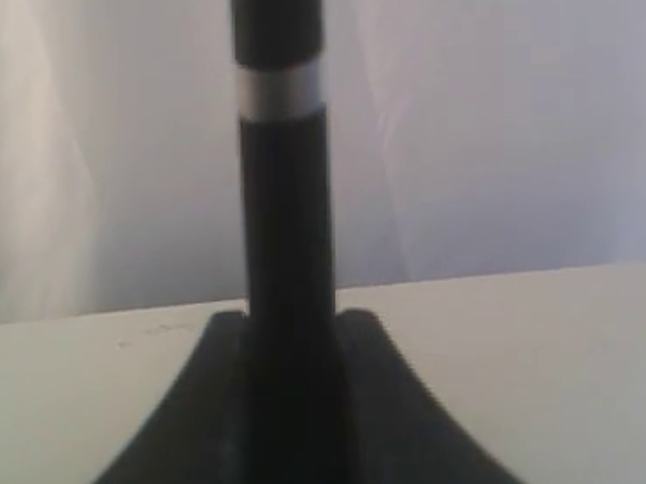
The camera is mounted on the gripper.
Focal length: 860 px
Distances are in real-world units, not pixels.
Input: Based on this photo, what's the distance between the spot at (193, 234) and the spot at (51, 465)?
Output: The distance of the spot at (193, 234) from the spot at (51, 465) is about 23.9 cm.
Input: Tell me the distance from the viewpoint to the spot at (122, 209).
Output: In this image, the depth of the spot at (122, 209) is roughly 74.2 cm.
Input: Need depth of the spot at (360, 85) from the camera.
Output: Along the camera's viewing axis, the spot at (360, 85) is 67.6 cm out.
